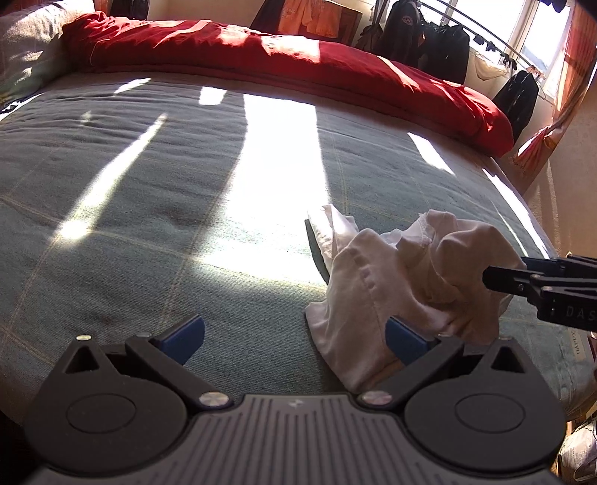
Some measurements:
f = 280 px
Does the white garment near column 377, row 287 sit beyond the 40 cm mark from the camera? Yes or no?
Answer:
No.
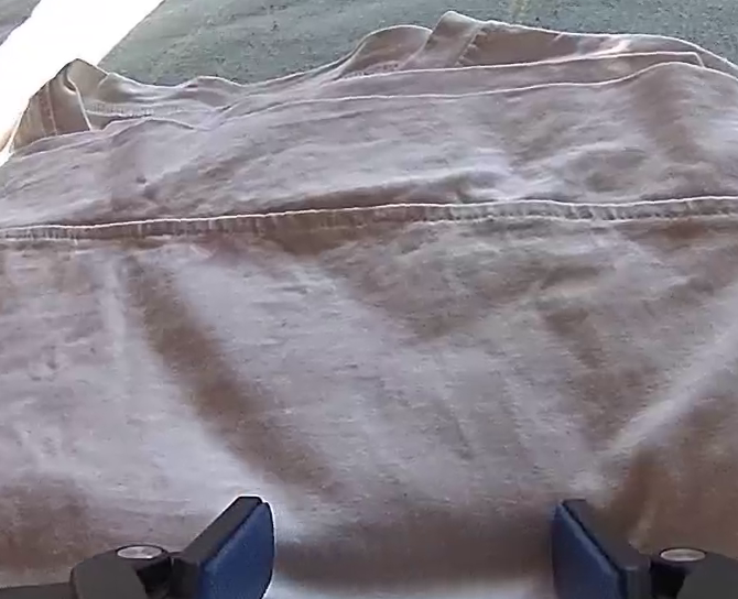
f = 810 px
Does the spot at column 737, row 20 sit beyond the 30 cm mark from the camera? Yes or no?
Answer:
No.
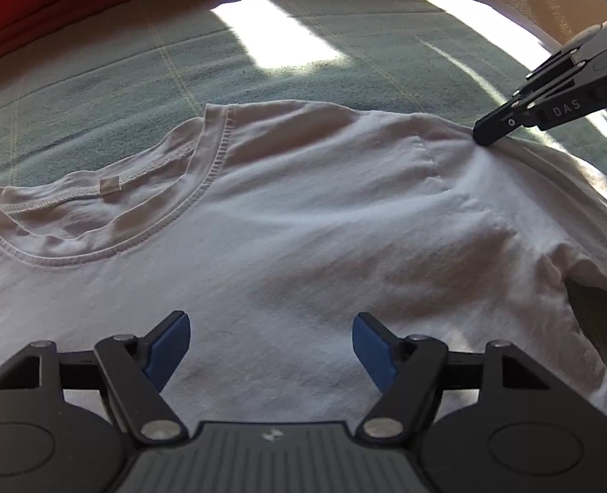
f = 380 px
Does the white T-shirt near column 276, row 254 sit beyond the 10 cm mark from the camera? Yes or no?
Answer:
Yes.
